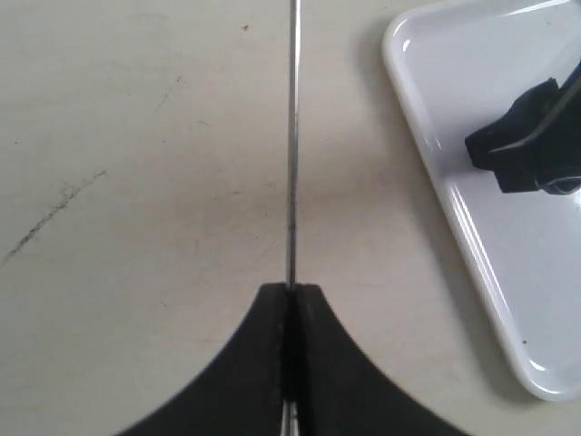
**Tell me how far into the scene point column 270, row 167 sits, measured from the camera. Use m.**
0.266 metres

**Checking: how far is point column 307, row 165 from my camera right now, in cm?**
27.1 centimetres

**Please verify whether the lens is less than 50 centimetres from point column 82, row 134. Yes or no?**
yes

